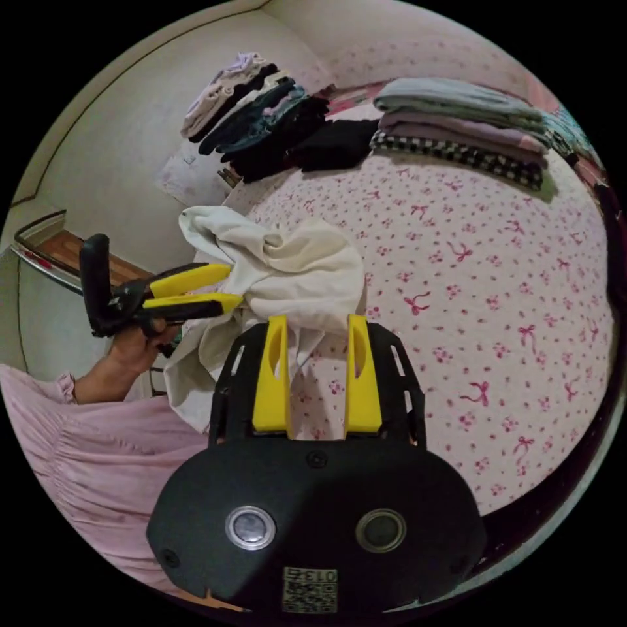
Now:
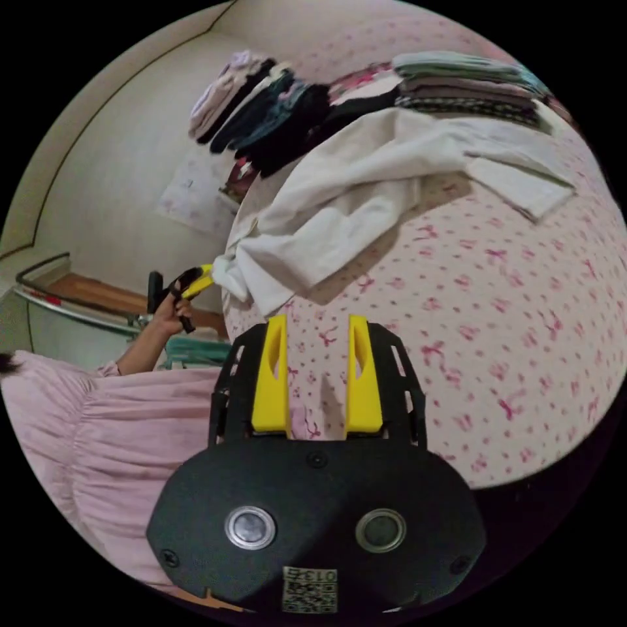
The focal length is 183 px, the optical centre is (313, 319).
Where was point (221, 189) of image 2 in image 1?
[219, 172]
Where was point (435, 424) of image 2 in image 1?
hidden
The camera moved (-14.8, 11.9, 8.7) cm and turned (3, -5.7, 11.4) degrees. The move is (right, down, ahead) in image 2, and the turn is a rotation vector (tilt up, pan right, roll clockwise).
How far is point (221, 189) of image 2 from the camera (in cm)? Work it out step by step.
Match in image 1: (219, 172)
Lens distortion: too large to triangulate
Estimated depth ≈ 155.8 cm
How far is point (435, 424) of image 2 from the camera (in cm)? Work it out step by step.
Match in image 1: hidden, so can't triangulate
Estimated depth ≈ 17.2 cm
